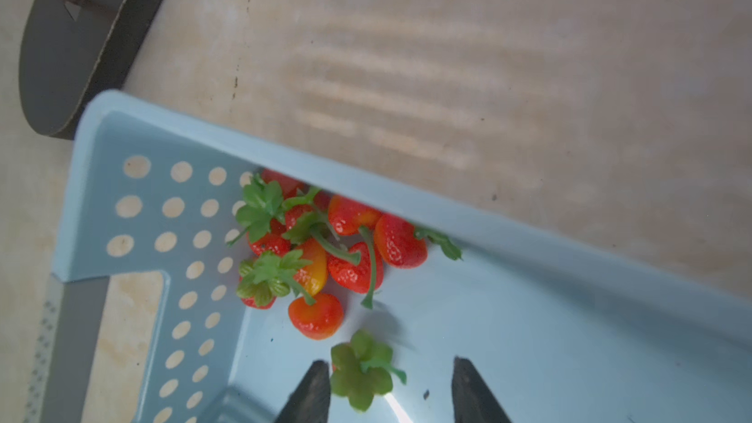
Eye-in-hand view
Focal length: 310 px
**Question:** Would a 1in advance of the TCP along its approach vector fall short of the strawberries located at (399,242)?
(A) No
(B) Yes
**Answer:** (B)

